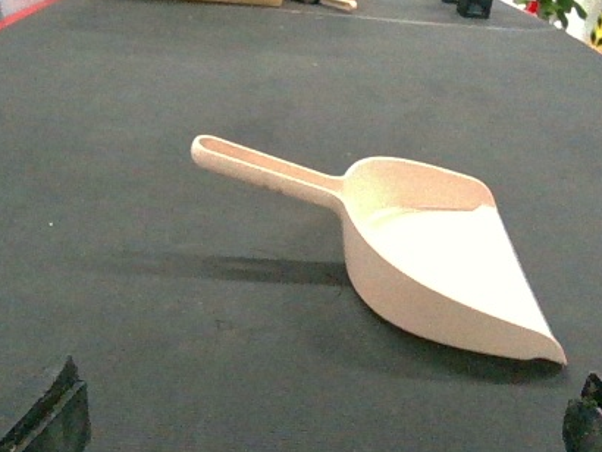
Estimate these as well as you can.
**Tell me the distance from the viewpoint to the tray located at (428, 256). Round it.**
Around 20 in

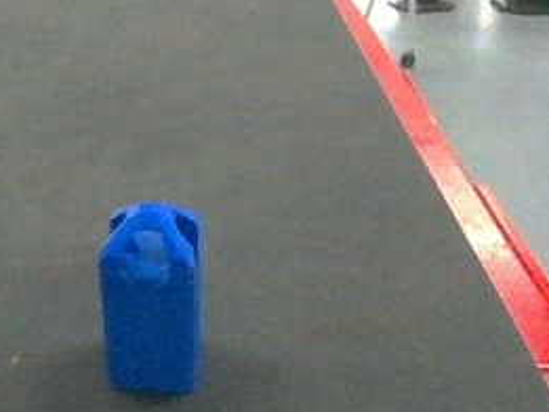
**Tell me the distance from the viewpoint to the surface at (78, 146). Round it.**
Around 28 in

